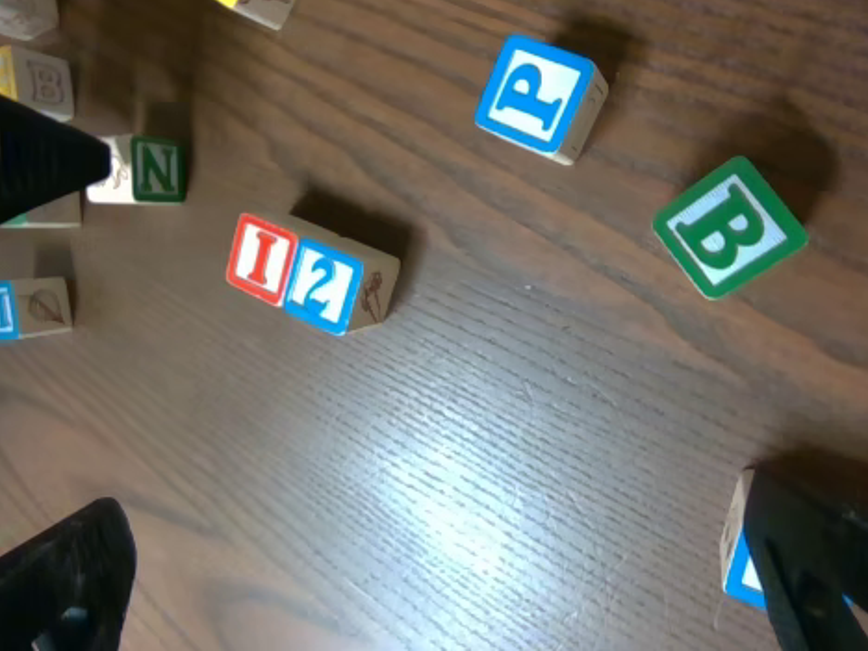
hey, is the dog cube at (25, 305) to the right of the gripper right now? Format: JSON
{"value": false}
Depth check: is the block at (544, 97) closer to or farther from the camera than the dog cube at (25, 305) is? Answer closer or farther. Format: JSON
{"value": "closer"}
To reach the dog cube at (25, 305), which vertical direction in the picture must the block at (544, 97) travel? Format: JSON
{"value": "down"}
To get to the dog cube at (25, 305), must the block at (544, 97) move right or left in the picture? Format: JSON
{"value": "left"}
